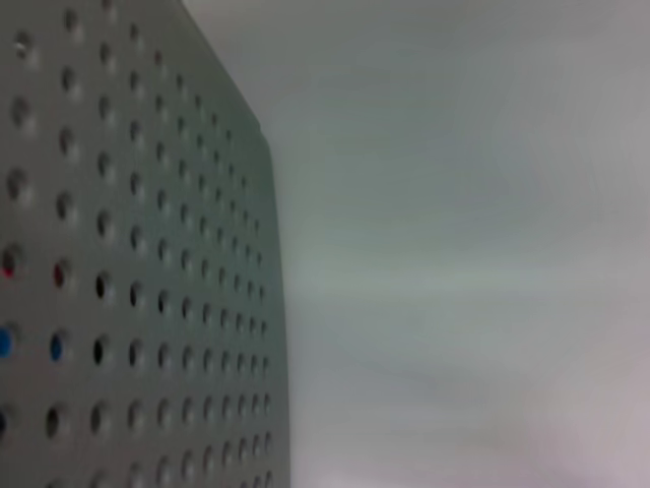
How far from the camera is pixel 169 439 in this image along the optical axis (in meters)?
0.114

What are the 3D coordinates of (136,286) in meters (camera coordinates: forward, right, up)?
(0.109, -0.032, -0.007)

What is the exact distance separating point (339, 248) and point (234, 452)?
86 mm

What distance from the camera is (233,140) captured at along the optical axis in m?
0.171

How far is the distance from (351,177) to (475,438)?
0.094 meters

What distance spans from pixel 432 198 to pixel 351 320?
0.049 m

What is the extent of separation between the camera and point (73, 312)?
0.089m

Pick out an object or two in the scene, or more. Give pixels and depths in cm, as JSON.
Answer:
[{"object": "storage bin", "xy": [132, 285], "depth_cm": 10.7}]

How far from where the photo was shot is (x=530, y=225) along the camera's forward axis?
7.87 inches

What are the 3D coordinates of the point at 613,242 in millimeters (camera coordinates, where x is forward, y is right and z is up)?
(194, 92, 2)

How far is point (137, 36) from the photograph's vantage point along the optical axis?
0.119 m

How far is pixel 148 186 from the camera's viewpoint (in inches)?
4.59

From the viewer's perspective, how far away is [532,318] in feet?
0.637

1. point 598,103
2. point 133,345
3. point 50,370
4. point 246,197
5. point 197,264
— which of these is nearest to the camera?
point 50,370

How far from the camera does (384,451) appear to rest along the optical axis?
0.642ft

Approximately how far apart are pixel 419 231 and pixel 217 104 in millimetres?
82

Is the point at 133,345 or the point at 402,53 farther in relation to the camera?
the point at 402,53

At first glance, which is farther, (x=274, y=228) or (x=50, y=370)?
(x=274, y=228)
